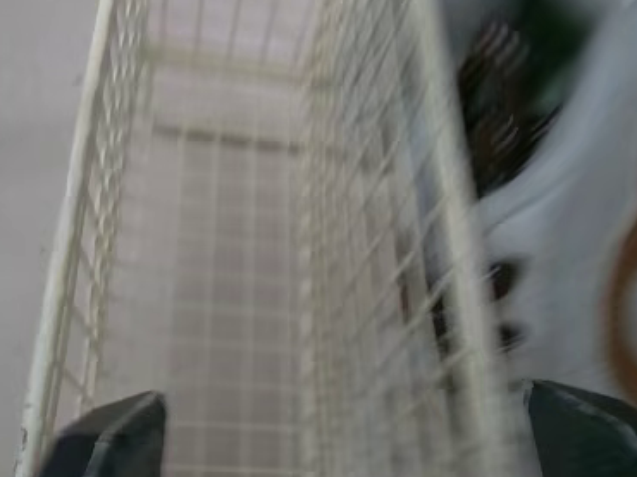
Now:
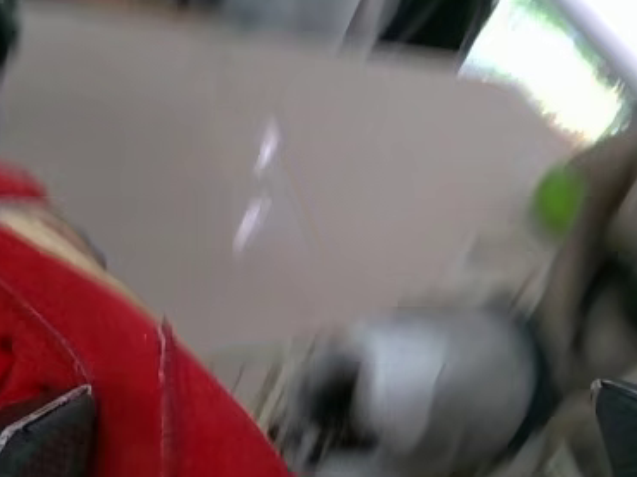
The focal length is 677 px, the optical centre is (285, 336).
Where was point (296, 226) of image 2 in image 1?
out of view
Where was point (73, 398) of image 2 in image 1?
on the gripper
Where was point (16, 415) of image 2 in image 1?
on the gripper
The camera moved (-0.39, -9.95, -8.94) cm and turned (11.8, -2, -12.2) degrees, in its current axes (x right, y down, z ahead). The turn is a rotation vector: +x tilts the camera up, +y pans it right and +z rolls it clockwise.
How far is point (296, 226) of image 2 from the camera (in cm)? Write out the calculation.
In image 1: out of view, so can't triangulate
Depth: about 49.5 cm
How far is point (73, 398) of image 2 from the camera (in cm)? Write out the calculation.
In image 1: it moves with the camera, so can't triangulate
Depth: about 9.2 cm
